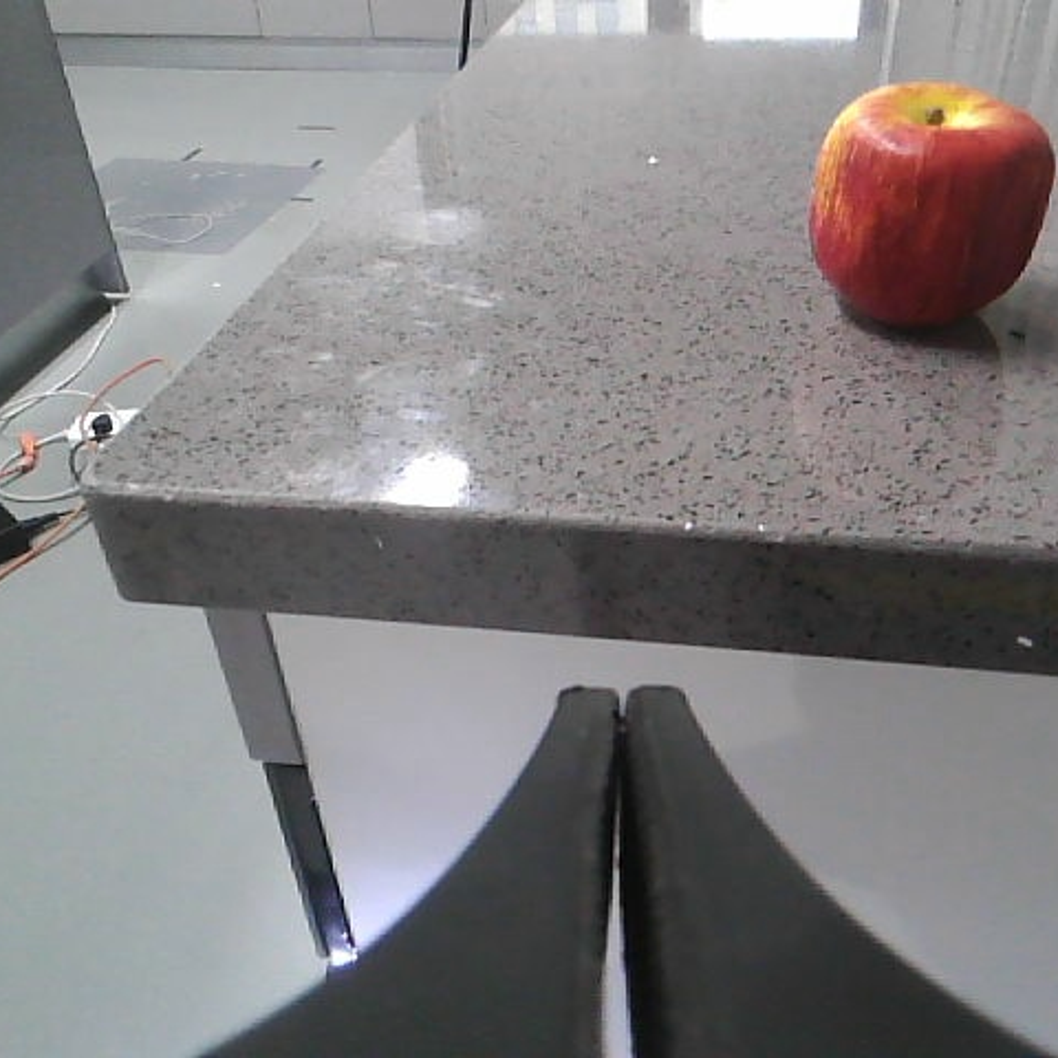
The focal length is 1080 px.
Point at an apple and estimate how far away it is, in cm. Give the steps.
Pixel: (933, 199)
Endpoints: (896, 327), (957, 84)
Span in pixels = √((957 - 896)² + (327 - 84)²) = 251 px
Physical span ≈ 7.7 cm
Distance from the camera = focal length · physical span / span in pixels = 1080 · 7.7 / 251 = 33.1 cm
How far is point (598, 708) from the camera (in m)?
0.11
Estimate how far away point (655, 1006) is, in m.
0.07
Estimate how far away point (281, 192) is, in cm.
289.4
